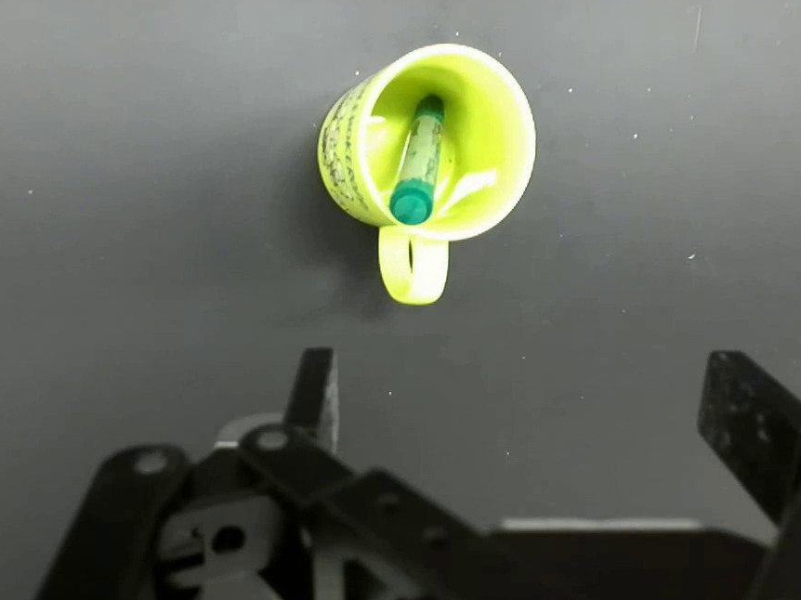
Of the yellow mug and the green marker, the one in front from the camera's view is the green marker.
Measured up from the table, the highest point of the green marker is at 11cm.
